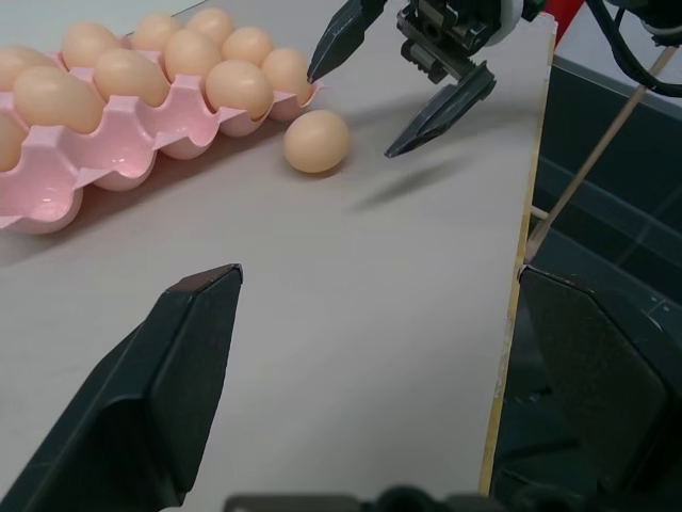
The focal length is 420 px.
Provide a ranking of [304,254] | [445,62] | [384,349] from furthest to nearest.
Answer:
[445,62], [304,254], [384,349]

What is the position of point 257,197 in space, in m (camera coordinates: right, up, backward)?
(-0.052, 0.037, -0.263)

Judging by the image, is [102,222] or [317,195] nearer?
[102,222]

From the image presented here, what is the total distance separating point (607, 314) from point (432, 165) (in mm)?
251

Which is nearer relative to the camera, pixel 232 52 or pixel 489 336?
pixel 489 336

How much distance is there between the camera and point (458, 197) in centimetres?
29.1

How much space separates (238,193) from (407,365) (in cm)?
14.7

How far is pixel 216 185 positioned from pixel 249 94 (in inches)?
2.40

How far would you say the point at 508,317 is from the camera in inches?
8.97

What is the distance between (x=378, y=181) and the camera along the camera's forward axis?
0.949 feet

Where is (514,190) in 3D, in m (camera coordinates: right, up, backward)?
(0.127, 0.049, -0.306)

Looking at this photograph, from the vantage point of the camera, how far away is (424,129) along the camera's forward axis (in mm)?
250

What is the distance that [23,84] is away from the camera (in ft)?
0.75

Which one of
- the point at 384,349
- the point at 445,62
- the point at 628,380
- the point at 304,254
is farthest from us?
the point at 445,62

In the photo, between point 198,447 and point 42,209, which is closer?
point 198,447

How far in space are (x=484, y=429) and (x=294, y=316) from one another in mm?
101

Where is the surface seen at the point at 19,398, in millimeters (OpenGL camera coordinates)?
(-129, -57, -167)

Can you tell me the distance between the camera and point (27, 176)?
8.62 inches

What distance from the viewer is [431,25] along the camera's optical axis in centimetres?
27.6

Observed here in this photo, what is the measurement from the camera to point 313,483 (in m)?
0.16

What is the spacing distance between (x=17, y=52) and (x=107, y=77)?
5.3cm

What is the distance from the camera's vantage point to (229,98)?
0.27 m

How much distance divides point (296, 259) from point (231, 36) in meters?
0.19
